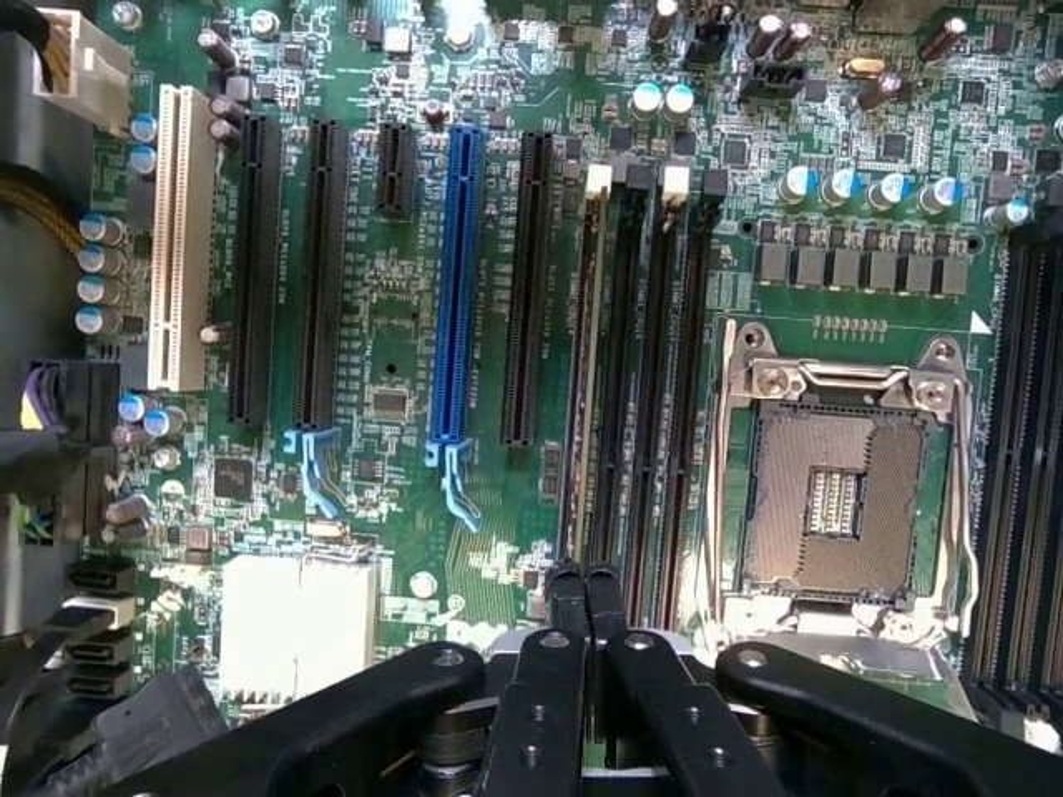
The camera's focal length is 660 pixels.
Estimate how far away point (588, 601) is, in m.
0.14
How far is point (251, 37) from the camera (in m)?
0.19
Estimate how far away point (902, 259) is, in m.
0.19
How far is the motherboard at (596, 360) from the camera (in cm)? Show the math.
Real size ≈ 27.0 cm
Edges: (100, 360), (995, 360)
Size in the image = 995 - 100 = 895 px
Distance from the camera = focal length * real size / size in the image = 660 * 27.0 / 895 = 19.9 cm
